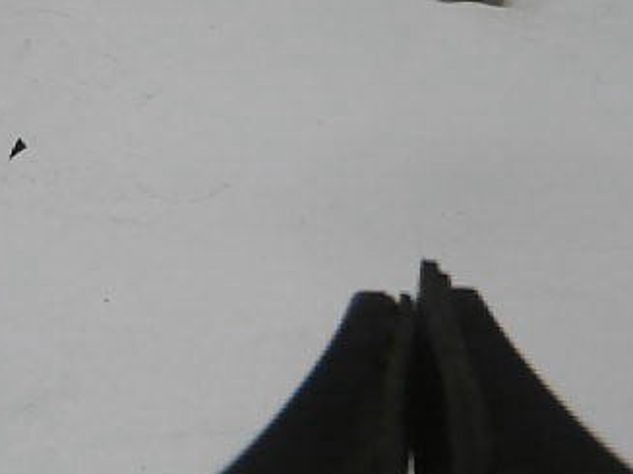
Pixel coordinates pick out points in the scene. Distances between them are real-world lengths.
distance the spot at x=194, y=360 to the spot at x=632, y=298:
16 centimetres
depth to the spot at x=430, y=55:
43 centimetres
the spot at x=531, y=211 distance from viewpoint:
38 centimetres
